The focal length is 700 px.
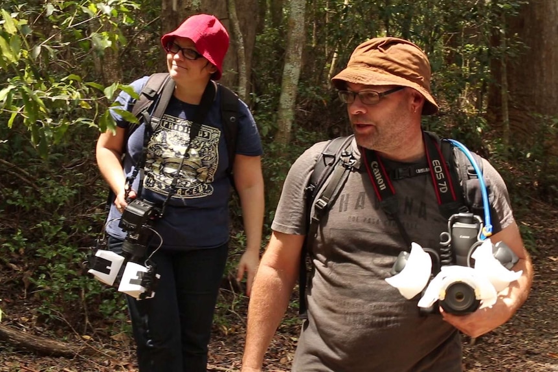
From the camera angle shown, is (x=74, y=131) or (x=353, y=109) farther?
(x=74, y=131)

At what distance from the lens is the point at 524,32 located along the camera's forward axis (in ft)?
33.1

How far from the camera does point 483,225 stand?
229 cm

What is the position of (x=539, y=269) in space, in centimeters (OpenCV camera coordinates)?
(300, 96, 810)

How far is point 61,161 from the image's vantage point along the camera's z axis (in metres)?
6.73

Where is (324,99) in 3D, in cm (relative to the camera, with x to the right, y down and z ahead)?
(57, -107, 871)

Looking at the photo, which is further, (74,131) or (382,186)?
(74,131)

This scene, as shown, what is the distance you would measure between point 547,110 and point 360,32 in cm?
345

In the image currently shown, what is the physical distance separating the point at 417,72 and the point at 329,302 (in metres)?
0.86

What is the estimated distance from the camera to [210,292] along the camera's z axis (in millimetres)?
3666

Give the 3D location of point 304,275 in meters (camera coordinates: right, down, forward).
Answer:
(0.09, 0.33, 2.60)

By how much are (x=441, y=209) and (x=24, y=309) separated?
4.29 meters

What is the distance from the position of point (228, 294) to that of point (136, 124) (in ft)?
10.4

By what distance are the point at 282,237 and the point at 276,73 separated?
6381 mm

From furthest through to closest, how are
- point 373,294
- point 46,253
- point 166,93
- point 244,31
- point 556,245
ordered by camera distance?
point 556,245 > point 244,31 > point 46,253 > point 166,93 > point 373,294

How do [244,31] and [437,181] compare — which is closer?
[437,181]

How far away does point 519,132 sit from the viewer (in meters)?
10.1

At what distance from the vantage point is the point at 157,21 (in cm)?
815

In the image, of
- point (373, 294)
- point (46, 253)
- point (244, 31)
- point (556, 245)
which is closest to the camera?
point (373, 294)

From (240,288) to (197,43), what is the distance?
3178 millimetres

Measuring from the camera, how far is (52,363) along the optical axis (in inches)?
198

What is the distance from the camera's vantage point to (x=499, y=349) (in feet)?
20.8

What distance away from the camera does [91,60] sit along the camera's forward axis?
705 centimetres
